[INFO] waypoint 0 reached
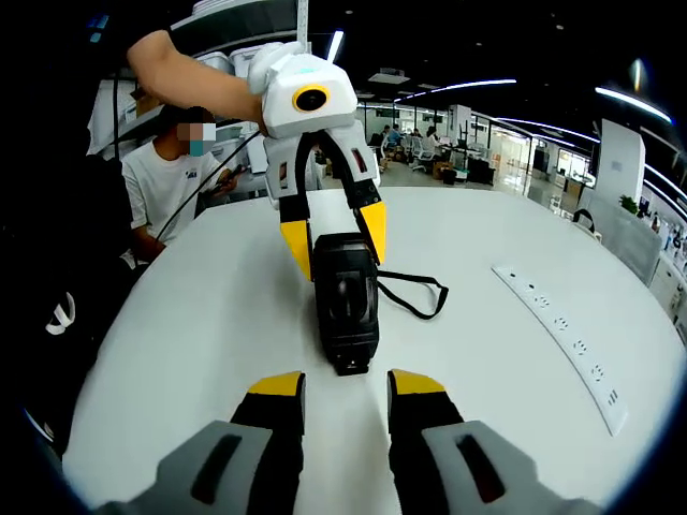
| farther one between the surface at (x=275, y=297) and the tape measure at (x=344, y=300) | the surface at (x=275, y=297) |
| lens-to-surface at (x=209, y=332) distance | 7.6 inches |
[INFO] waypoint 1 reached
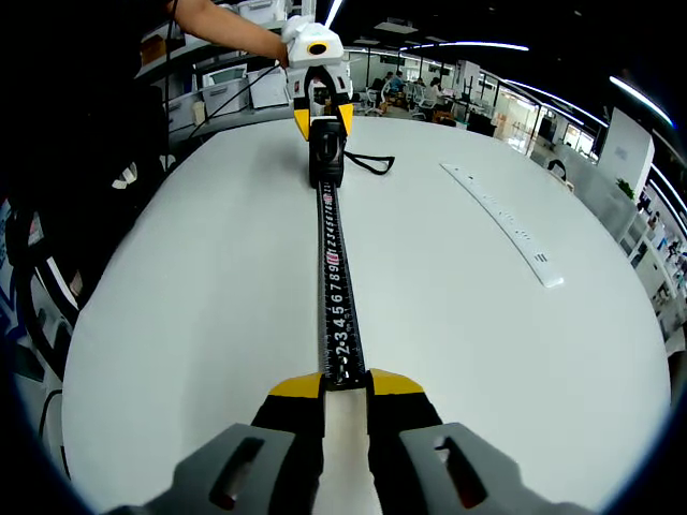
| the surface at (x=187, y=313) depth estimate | 6.0 inches |
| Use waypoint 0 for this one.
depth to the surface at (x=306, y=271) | 6.8 inches |
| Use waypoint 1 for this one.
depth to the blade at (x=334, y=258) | 7.5 inches |
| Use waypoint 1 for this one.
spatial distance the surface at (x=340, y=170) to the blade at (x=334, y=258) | 5.4 inches |
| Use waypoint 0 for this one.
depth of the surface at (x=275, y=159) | 6.9 inches |
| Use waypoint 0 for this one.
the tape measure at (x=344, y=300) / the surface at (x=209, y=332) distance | 6.0 inches |
